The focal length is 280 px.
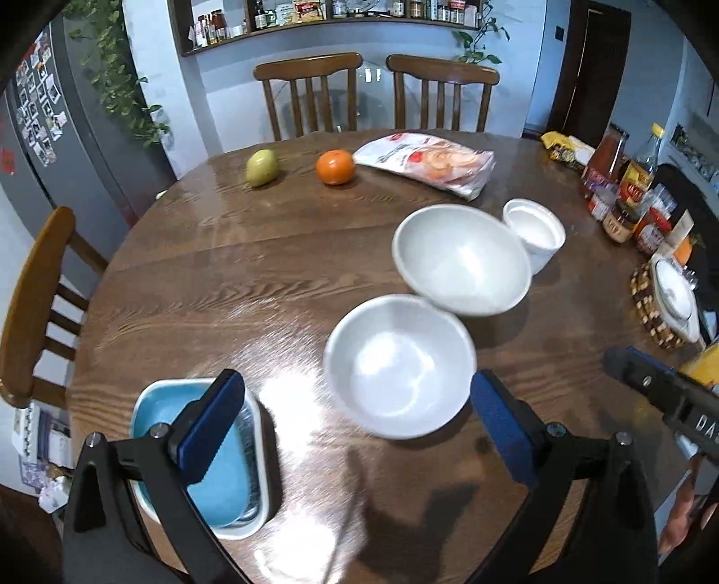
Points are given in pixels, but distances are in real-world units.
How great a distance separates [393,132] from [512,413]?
0.605 metres

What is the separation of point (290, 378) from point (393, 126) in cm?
141.8

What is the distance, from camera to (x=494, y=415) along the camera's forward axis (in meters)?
0.086

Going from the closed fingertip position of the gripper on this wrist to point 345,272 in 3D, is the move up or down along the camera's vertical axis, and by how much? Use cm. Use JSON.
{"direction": "up", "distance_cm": 6.0}

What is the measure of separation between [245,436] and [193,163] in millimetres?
1432

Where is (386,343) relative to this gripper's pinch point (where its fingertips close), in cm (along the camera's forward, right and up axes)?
(12.5, 2.4, -1.2)

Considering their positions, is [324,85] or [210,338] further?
[324,85]

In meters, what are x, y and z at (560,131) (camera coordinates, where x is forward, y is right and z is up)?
(2.351, 2.537, 2.064)

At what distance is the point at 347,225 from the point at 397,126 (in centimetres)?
81.8

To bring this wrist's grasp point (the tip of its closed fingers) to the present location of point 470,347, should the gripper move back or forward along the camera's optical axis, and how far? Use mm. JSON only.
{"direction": "forward", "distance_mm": 75}

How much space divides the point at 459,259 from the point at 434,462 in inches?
8.65

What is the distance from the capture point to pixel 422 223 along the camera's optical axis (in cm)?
28.8

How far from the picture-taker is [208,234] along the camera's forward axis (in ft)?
1.208

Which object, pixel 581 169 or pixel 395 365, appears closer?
pixel 395 365

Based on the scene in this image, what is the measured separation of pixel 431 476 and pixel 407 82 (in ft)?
4.889

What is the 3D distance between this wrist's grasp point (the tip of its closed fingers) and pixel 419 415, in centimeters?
11.9

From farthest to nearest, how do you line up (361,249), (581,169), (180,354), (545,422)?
1. (581,169)
2. (361,249)
3. (180,354)
4. (545,422)

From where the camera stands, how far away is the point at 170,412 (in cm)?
20.6

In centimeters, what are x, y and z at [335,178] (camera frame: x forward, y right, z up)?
(39.2, -3.9, 17.6)

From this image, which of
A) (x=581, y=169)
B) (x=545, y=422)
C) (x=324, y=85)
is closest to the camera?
(x=545, y=422)

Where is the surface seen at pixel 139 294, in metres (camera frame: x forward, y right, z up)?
(0.310, -0.327, 0.000)

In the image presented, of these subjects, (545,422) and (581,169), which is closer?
(545,422)

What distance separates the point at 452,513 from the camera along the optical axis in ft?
0.556

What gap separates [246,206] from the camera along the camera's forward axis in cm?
39.9

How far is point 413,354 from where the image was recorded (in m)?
0.251

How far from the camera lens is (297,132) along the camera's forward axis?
1.050 m

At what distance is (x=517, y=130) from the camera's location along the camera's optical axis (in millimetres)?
1254
